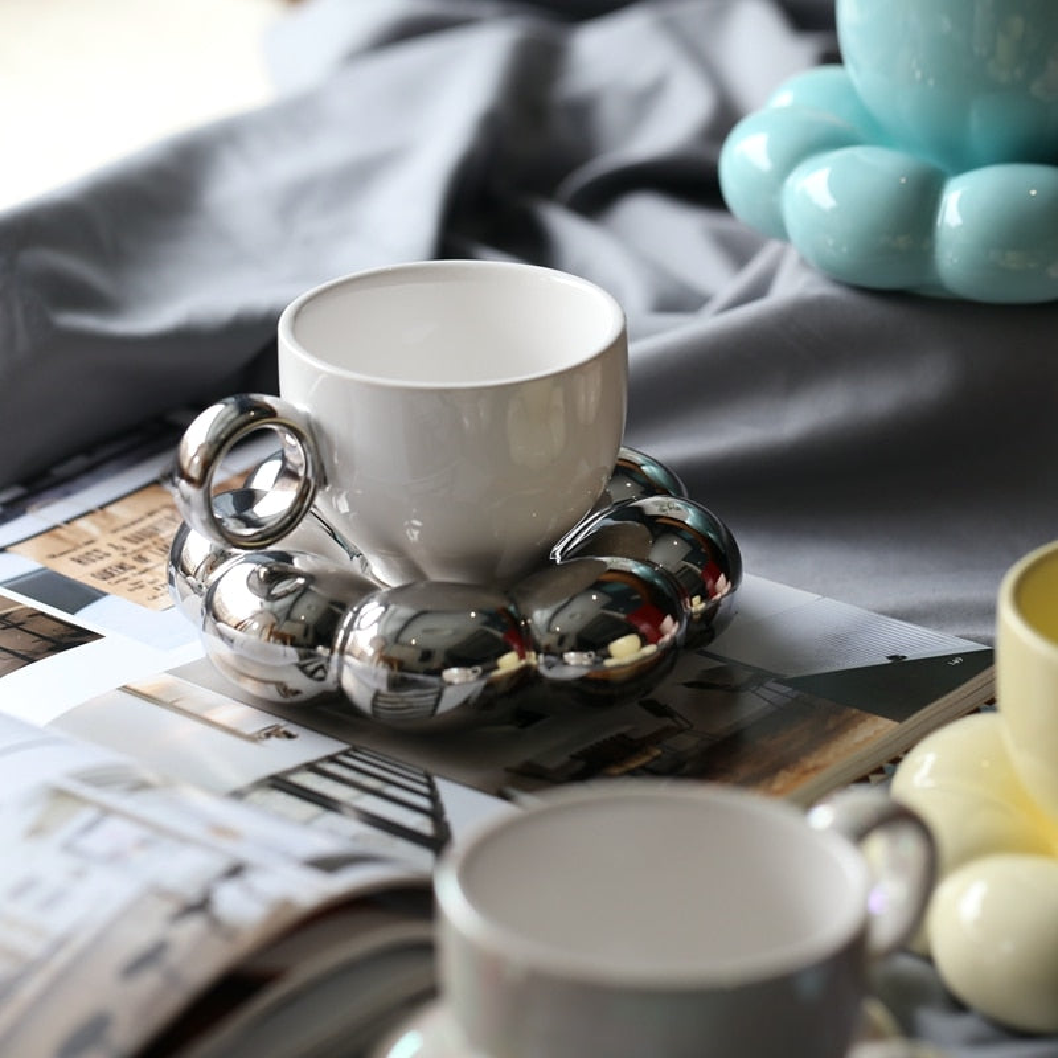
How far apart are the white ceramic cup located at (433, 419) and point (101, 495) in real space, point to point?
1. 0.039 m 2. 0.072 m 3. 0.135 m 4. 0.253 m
4

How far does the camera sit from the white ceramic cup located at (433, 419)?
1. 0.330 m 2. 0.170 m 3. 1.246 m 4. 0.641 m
4

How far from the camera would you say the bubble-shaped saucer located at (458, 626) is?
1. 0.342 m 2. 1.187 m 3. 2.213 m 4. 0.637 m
4

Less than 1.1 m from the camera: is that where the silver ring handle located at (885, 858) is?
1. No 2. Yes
2

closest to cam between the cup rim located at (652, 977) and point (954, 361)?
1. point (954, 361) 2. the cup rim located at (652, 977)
2

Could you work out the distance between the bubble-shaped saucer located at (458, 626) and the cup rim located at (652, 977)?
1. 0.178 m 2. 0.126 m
1

